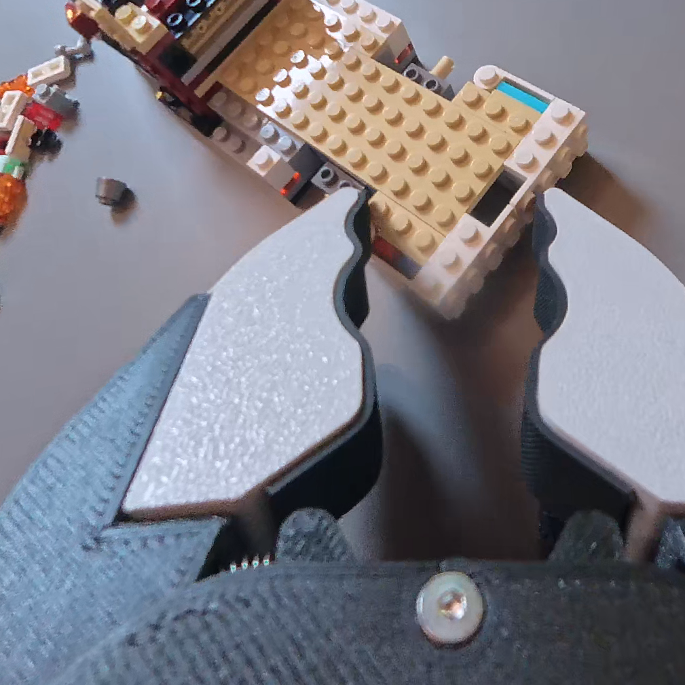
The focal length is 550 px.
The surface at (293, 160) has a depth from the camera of 0.163m.
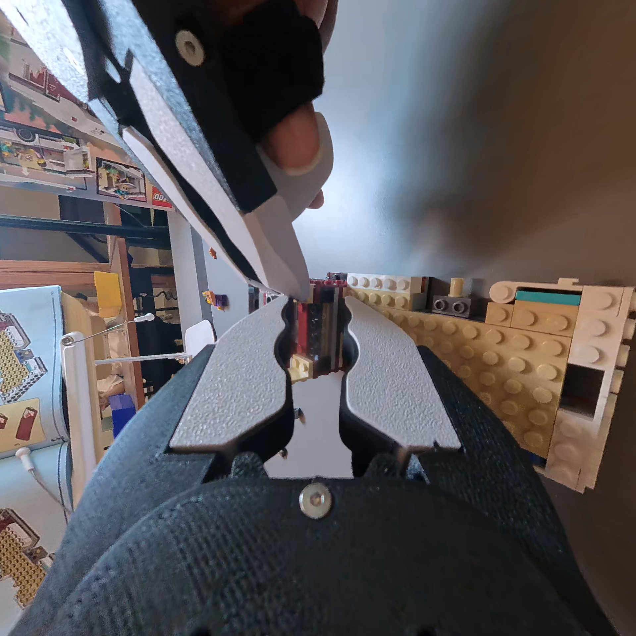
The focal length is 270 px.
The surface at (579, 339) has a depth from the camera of 0.080m.
